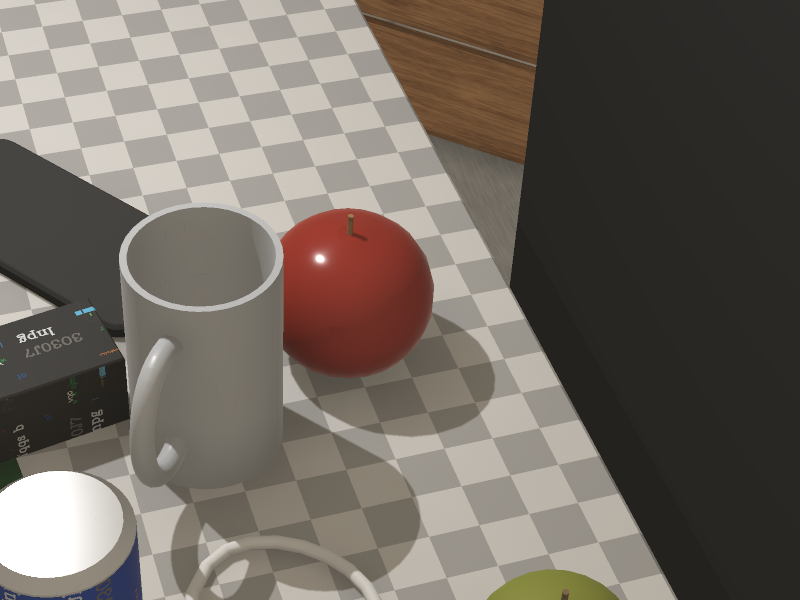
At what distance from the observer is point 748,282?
1036 millimetres

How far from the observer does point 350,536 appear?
764mm

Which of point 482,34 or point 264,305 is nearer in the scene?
point 264,305

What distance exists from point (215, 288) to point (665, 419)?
487 millimetres

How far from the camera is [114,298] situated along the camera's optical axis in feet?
2.79

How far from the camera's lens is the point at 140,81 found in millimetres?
988

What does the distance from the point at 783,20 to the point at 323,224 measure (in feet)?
0.96

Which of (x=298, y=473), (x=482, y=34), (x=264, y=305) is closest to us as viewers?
(x=264, y=305)

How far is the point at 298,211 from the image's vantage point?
0.92 meters

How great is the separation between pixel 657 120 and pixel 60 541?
0.62 metres

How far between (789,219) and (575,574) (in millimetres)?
355

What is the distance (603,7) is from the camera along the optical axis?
1164mm

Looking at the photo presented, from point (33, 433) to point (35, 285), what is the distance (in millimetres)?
101

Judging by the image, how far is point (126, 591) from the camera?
59.6 cm

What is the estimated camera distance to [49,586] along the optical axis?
0.57 meters

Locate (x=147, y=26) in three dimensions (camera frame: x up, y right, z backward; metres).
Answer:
(0.155, -0.143, -1.026)

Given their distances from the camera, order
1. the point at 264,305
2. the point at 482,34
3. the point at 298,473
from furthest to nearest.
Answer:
the point at 482,34
the point at 298,473
the point at 264,305

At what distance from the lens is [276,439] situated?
2.588ft

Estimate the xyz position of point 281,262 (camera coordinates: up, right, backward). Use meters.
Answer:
(0.015, -0.048, -0.730)

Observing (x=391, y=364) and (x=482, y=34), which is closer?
(x=391, y=364)

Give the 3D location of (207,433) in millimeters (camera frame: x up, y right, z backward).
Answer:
(-56, -80, -755)

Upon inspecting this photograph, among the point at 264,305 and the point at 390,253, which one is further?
the point at 390,253

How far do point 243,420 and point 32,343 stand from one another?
4.02 inches
